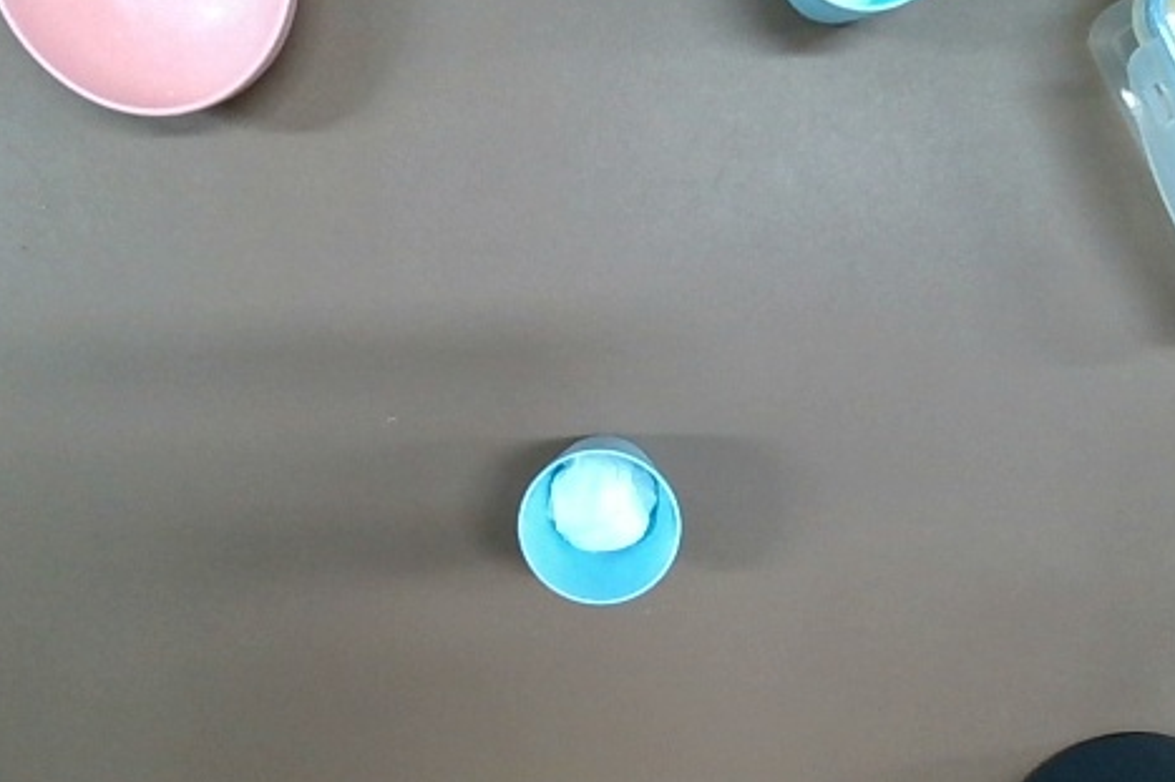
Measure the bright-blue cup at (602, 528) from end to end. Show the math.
True size ≈ 8.7 cm
Opposite edges: (549, 464), (652, 588)
Size in the image = √((652 - 549)² + (588 - 464)²) = 161 px
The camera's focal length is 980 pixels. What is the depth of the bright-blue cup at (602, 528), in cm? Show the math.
Depth = focal length × true size / size in the image = 980 × 8.7 / 161 = 53.0 cm
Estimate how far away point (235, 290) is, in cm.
50.3
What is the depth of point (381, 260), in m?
0.50
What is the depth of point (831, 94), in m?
0.48
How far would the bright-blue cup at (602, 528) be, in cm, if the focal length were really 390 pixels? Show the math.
Depth = focal length × true size / size in the image = 390 × 8.7 / 161 = 21.1 cm
